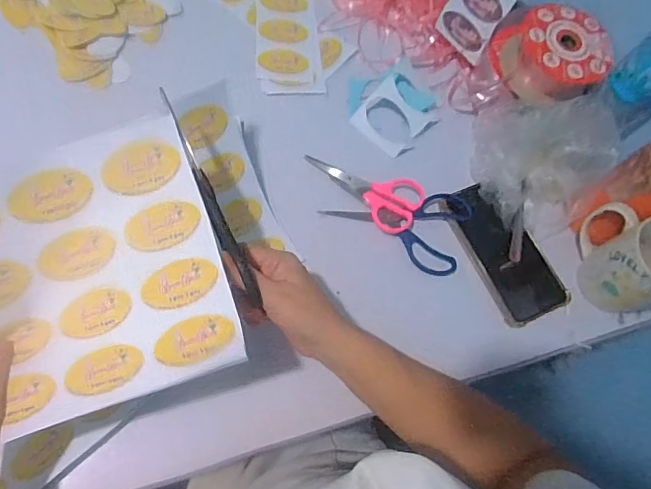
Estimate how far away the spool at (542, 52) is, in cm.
53.9
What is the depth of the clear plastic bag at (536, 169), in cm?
49.8
